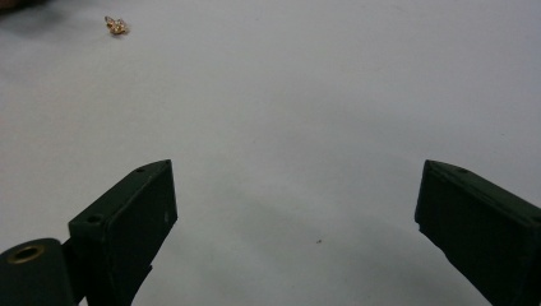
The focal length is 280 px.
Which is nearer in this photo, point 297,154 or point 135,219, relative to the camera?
point 135,219

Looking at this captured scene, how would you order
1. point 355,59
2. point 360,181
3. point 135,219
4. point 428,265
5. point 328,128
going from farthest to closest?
point 355,59 > point 328,128 > point 360,181 > point 428,265 > point 135,219

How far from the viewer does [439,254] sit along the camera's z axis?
112 millimetres

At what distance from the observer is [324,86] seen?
172 millimetres

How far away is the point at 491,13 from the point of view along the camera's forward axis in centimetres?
20.1

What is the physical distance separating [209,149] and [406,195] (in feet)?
0.331

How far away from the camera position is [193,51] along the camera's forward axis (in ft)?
0.666

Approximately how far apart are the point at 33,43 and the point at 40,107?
0.086 metres

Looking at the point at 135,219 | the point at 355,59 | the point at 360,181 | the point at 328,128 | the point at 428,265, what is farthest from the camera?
the point at 355,59

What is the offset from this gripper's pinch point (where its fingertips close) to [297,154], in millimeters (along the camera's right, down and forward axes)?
(6, -5, 33)

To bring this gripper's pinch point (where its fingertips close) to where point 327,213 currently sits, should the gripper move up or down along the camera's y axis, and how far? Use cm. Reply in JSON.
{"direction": "down", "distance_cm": 2.1}

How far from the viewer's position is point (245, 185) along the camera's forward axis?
138 millimetres

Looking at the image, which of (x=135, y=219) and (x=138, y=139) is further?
(x=138, y=139)

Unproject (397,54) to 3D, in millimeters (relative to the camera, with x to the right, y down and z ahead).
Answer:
(85, -66, 184)

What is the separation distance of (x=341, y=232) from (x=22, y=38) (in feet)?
0.968

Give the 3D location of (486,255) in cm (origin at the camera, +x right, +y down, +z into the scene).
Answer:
(5.3, 2.5, 6.7)

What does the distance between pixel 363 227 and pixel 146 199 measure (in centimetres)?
9.0

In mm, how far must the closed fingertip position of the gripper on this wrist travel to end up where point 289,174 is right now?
27

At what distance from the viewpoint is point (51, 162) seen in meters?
0.155

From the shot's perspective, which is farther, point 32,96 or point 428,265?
point 32,96

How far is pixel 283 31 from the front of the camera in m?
0.208

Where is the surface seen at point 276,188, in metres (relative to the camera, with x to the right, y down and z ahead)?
(0.003, 0.017, 0.135)

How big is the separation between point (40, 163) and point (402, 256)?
0.193m

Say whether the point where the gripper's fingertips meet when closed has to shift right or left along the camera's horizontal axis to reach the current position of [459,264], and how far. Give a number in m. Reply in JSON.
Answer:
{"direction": "right", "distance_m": 0.043}

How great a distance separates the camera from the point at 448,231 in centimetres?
7.9

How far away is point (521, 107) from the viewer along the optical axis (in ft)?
0.495

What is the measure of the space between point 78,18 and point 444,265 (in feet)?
1.054
